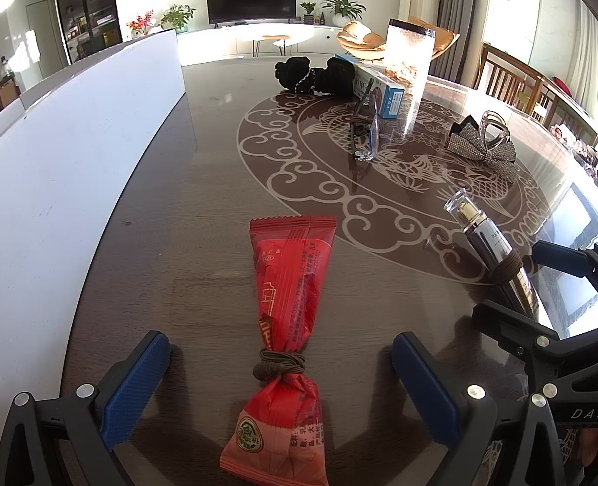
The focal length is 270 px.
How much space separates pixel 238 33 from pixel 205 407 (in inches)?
110.23

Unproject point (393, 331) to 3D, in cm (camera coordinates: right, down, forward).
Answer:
(4.6, 4.2, 11.9)

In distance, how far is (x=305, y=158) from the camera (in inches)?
7.91

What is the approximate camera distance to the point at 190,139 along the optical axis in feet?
0.719

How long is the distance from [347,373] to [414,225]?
0.104 metres

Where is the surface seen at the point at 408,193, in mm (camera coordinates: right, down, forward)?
(81, -37, 184)

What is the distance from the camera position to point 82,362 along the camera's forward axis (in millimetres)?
94

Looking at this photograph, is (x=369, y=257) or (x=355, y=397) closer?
(x=355, y=397)

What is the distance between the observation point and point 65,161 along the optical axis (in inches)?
3.95

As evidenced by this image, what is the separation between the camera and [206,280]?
131 mm

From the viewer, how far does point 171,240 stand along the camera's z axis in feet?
0.478

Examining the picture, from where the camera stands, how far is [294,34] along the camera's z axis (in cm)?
194.1

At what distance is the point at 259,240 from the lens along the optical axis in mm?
114

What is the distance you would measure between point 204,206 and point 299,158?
84 millimetres

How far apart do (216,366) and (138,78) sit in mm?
237

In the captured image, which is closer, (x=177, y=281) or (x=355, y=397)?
(x=355, y=397)

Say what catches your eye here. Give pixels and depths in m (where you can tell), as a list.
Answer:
- white board (26, 183)
- brown hair tie (279, 365)
- red snack packet (285, 330): 0.089 m

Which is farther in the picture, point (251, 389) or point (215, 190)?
point (215, 190)
